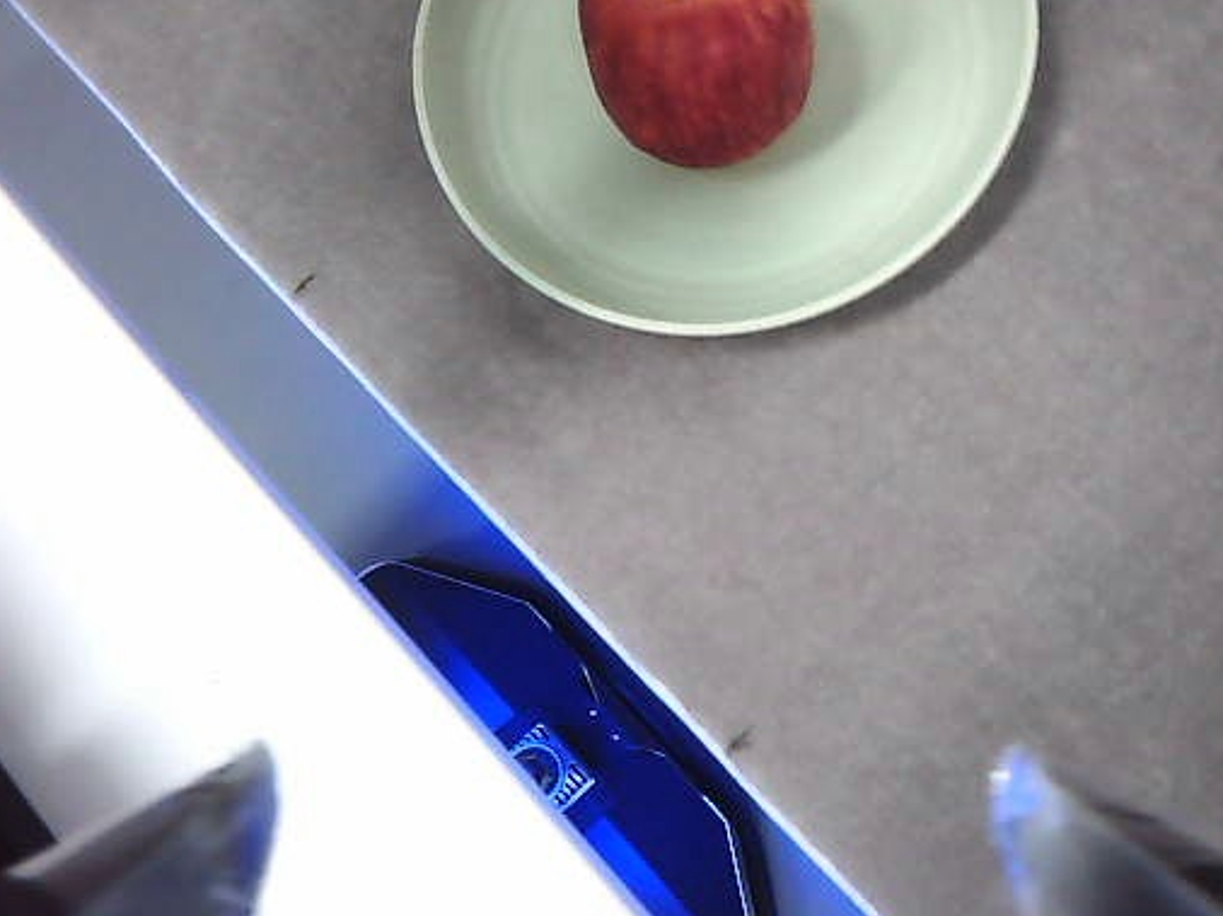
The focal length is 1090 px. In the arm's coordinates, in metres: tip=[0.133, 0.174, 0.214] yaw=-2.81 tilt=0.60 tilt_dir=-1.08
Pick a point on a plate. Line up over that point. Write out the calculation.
Plate: at (866, 199)
Going straight down, the gripper lands at: (710, 795)
Error right in the picture ≈ 0.052 m
Error up in the picture ≈ 0.192 m
Picture right, in the arm's axes = (cos(yaw), sin(yaw)) = (cos(-2.81), sin(-2.81)) = (-0.946, -0.326)
Picture up, in the arm's axes = (-sin(yaw), cos(yaw)) = (0.326, -0.946)
Move = error right × picture right + error up × picture up = 0.052 × (-0.946, -0.326) + 0.192 × (0.326, -0.946) = (0.013, -0.199) m
New position = tip + move = (0.133, 0.174) + (0.013, -0.199) = (0.146, -0.025) m
Distance to move = √(0.013² + (-0.199)²) = 0.199 m
Lined up before moving (within 0.02 m)? 0.199 ≥ 0.02, so no
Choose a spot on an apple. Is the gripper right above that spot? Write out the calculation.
Apple: at (697, 64)
Going straight down, the gripper lands at: (710, 795)
Error right in the picture ≈ 0.000 m
Error up in the picture ≈ 0.199 m
Picture right, in the arm's axes = (cos(yaw), sin(yaw)) = (cos(-2.81), sin(-2.81)) = (-0.946, -0.326)
Picture up, in the arm's axes = (-sin(yaw), cos(yaw)) = (0.326, -0.946)
Move = error right × picture right + error up × picture up = 0.000 × (-0.946, -0.326) + 0.199 × (0.326, -0.946) = (0.065, -0.188) m
New position = tip + move = (0.133, 0.174) + (0.065, -0.188) = (0.198, -0.014) m
Distance to move = √(0.065² + (-0.188)²) = 0.199 m
Lined up (within 0.02 m)? 0.199 ≥ 0.02, so no
